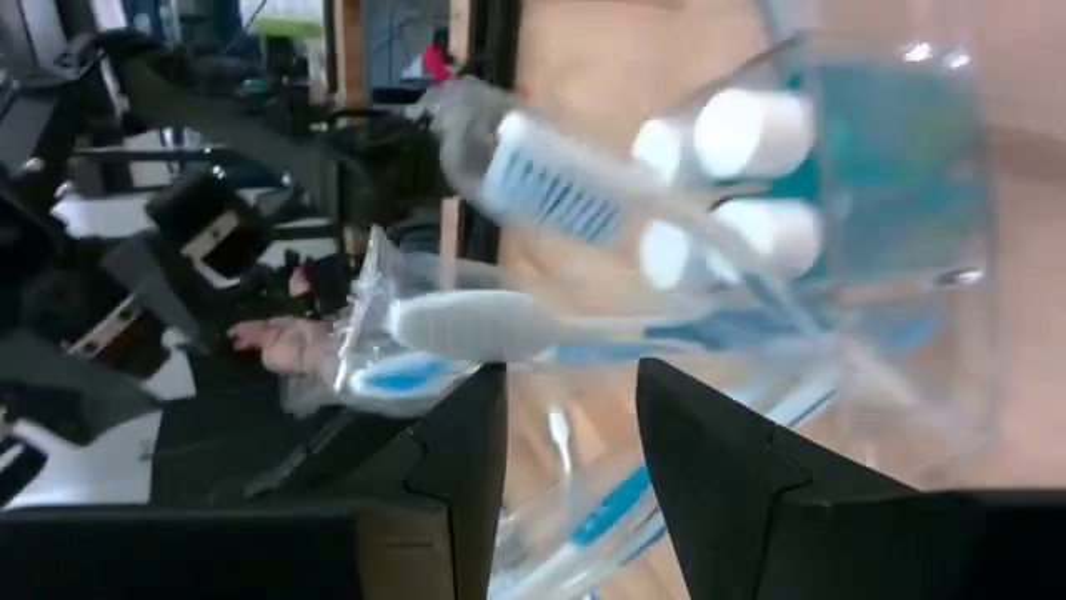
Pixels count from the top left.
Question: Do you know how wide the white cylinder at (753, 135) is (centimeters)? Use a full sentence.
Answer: A grasp on the white cylinder at (753, 135) requires a jaw opening of about 2.1 centimeters.

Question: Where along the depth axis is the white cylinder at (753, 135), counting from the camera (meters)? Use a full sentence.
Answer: The range from the camera to the white cylinder at (753, 135) is 0.133 meters.

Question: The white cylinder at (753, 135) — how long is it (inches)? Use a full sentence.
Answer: The maximum extent of the white cylinder at (753, 135) is roughly 1.2 inches.

